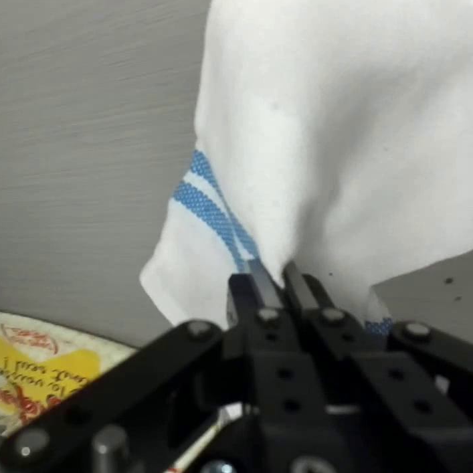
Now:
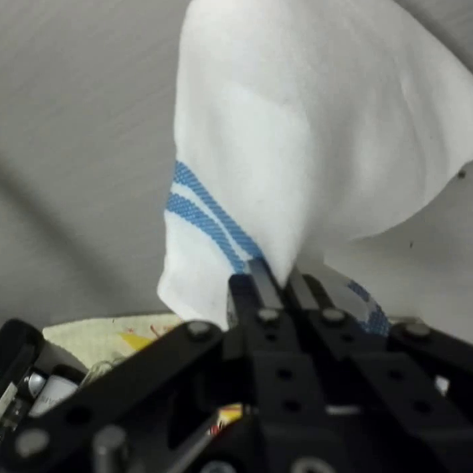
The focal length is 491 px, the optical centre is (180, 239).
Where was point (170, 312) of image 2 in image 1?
[22, 315]
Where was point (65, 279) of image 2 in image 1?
out of view
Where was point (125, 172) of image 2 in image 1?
[16, 178]
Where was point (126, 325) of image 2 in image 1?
out of view
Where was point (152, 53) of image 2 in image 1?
[59, 95]
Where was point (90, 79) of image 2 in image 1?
[8, 96]
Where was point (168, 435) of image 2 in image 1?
on the gripper
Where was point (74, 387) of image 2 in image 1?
out of view
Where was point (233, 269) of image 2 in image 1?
moved
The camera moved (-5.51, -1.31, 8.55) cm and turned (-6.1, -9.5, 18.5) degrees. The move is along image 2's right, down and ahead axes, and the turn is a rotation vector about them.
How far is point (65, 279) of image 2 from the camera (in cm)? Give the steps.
Same point in image 1: out of view, so can't triangulate
Estimated depth: about 62.2 cm
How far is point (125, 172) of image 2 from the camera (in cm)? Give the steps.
Same point in image 1: (16, 178)
Lens distortion: small
Corrected for the turn = (16, 178) rotated by (6.1, 9.5, -18.5) degrees = (81, 170)
Shift in x = 81 - 125 = -44 px
Pixels from centre = 81 - 180 = -99 px
Depth = (focal length * move right - pixels from centre * move ahead) / shift = (491 * (-5.51) - (-99) * 8.55) / (-44) = (-2705.41 - (-846.45)) / (-44) = -1858.96 / (-44) = 42.2 cm
